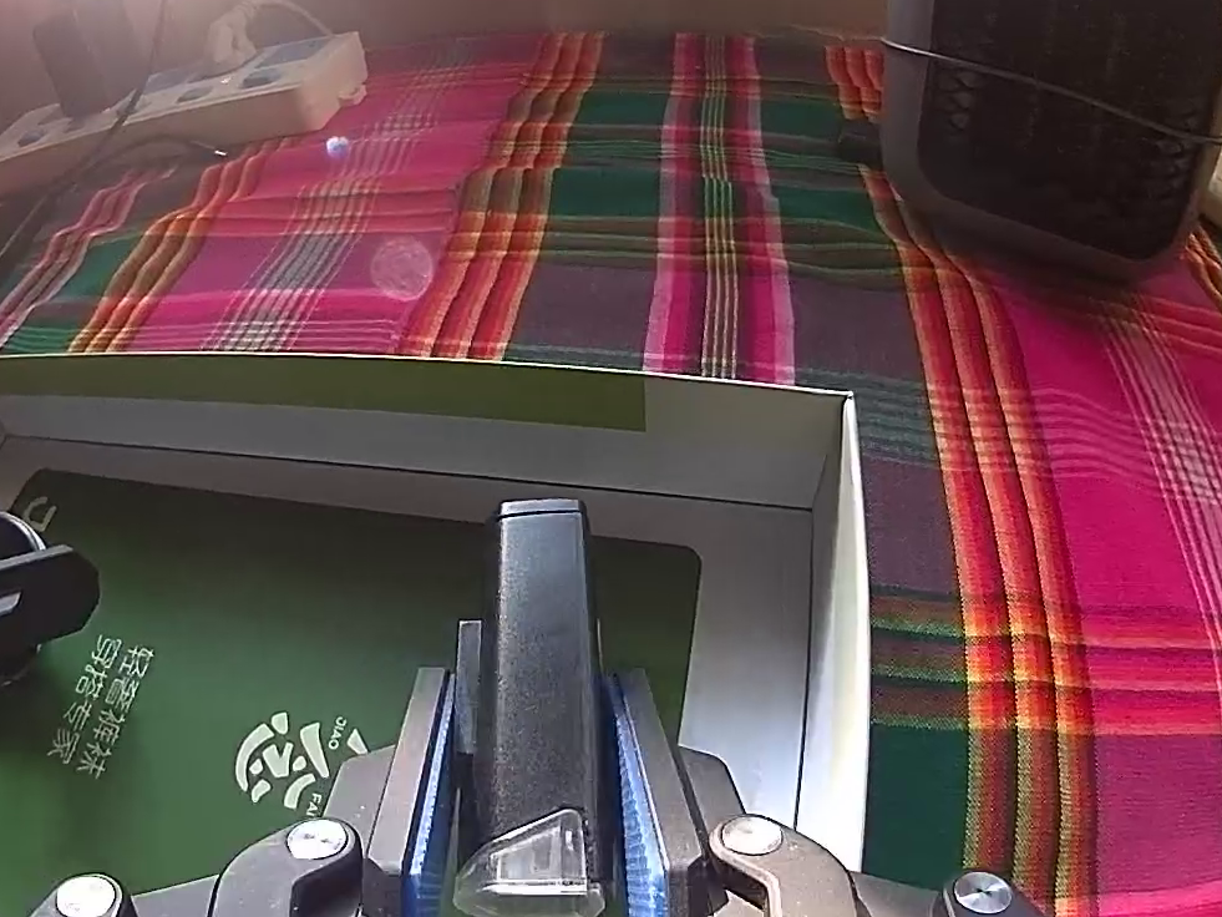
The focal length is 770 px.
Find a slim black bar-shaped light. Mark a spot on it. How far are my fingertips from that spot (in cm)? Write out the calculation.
Where the fingertips would meet: pixel (528, 710), depth ≈ 12.9 cm
Slim black bar-shaped light: pixel (531, 806), depth ≈ 9.7 cm
Forward = object depth - fingertip depth = 9.7 - 12.9 = -3.2 cm
Right of the fingertips ≈ 0.0 cm
Down from the fingertips ≈ 0.5 cm
Total distance = √(forward² + right² + down²) = √((-3.2)² + 0.0² + 0.5²) = 3.2 cm
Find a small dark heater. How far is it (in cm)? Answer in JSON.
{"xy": [1064, 19], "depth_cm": 14.2}
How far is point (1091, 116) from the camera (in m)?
0.157
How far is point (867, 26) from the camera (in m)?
0.314
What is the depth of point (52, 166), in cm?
33.7
